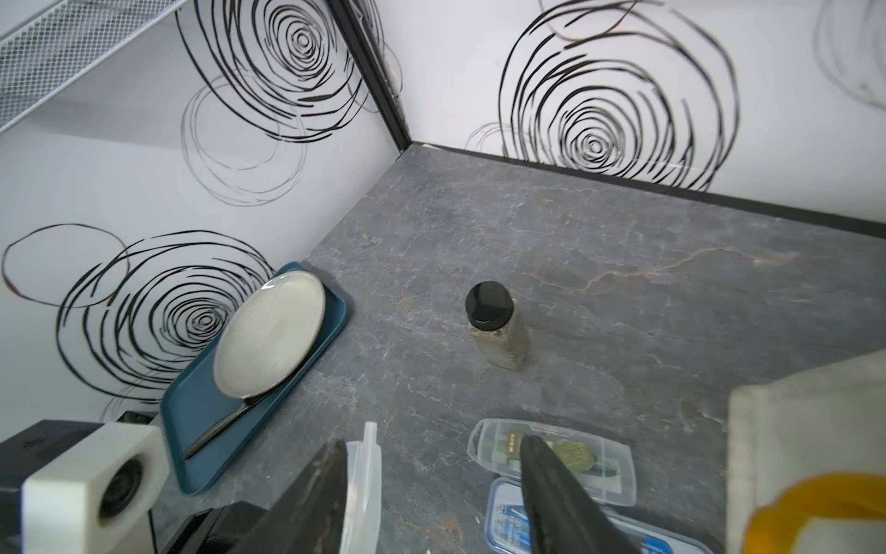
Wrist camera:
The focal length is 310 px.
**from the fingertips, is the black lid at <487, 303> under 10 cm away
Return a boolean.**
False

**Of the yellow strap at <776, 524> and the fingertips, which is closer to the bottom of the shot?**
The yellow strap at <776, 524> is nearer the bottom of the shot than the fingertips.

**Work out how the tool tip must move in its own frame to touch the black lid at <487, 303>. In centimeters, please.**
The TCP reaches the black lid at <487, 303> after a tool-frame translation of 4.6 cm right, 5.5 cm down and 17.4 cm forward.

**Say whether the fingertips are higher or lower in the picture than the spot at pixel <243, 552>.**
The fingertips are higher in the picture.

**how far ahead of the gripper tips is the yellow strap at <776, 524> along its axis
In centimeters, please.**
Along where the gripper points, the separation between its tips and the yellow strap at <776, 524> is 2.7 cm.

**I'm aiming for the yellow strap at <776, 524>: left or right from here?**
The side of the gripper that the yellow strap at <776, 524> is on is the right.

